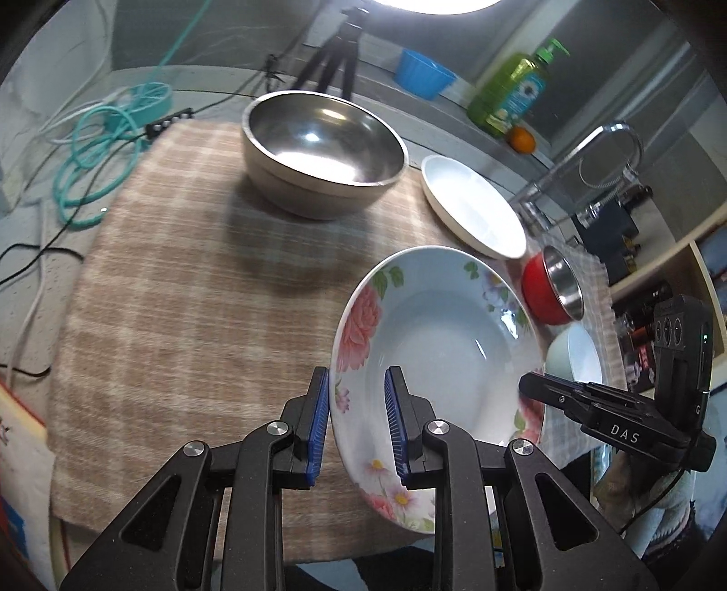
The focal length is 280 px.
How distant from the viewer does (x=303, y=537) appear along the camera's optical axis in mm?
129

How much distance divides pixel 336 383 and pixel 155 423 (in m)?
0.126

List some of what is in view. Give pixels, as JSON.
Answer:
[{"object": "counter", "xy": [27, 218]}]

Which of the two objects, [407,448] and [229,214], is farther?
[229,214]

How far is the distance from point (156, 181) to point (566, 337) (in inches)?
17.71

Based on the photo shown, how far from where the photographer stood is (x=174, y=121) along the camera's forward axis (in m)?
0.235

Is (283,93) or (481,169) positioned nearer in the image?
(283,93)

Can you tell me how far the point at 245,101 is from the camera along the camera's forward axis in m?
0.343

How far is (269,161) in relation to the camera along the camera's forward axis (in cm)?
16.2

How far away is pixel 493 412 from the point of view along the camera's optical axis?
177 mm

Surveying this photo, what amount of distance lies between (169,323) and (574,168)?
3.180 feet

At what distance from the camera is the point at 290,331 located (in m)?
0.190

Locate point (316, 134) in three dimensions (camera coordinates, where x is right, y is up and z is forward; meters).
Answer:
(-0.045, 0.158, 0.240)

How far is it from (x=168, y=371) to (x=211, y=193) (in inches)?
6.09

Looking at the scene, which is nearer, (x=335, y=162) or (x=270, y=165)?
(x=270, y=165)

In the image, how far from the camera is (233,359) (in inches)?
6.54

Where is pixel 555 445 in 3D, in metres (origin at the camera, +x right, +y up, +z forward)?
(0.247, -0.190, 0.256)

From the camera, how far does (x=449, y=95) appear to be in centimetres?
48.0
